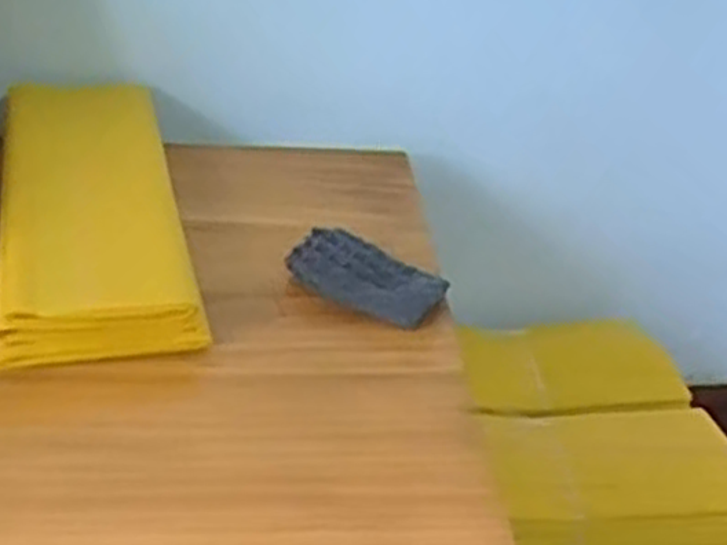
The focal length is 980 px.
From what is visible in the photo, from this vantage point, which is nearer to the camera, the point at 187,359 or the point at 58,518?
the point at 58,518

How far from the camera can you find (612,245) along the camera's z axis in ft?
4.117

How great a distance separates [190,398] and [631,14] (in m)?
0.680

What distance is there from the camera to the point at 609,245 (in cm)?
125.9

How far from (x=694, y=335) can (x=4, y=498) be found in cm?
96.1

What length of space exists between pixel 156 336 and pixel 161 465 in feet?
0.294

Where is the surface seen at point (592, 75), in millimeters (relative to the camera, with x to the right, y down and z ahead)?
(262, -226, 1136)

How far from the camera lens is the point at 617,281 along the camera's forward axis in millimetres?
1271

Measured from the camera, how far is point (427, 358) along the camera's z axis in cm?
63.2

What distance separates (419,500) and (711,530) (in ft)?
1.304

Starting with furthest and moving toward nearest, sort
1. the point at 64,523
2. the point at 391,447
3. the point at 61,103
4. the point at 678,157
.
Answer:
the point at 678,157 > the point at 61,103 > the point at 391,447 > the point at 64,523

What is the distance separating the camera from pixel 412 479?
0.550 meters

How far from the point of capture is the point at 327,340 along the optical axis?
64.3 centimetres

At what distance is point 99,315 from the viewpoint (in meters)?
0.580

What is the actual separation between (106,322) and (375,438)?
0.175 m

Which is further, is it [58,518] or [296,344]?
[296,344]

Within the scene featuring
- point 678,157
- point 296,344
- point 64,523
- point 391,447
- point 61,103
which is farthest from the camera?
point 678,157

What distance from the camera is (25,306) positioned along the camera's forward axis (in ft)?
1.876

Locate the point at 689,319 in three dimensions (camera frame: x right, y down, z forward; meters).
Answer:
(0.404, 0.059, 1.242)

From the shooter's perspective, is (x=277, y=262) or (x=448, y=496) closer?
(x=448, y=496)

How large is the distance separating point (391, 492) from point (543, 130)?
0.785m

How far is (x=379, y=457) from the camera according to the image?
1.858ft

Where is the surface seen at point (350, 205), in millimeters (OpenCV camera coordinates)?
(-10, -53, 775)
